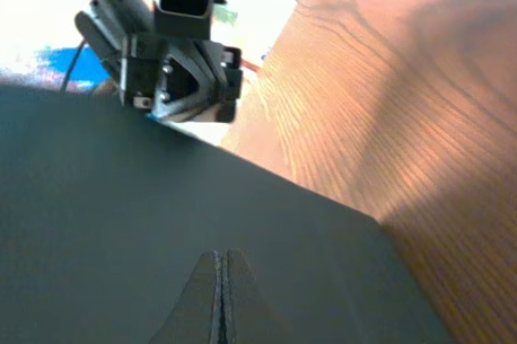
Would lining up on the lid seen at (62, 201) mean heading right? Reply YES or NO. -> NO
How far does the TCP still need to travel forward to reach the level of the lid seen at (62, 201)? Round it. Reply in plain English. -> Counting only the direction the gripper points, the lid seen at (62, 201) is ahead of the jaw tips by 3 inches.
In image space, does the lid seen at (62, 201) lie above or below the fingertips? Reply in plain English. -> The lid seen at (62, 201) appears above the fingertips in the 2D image.
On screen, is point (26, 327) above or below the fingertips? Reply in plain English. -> Point (26, 327) appears below the fingertips in the frame.
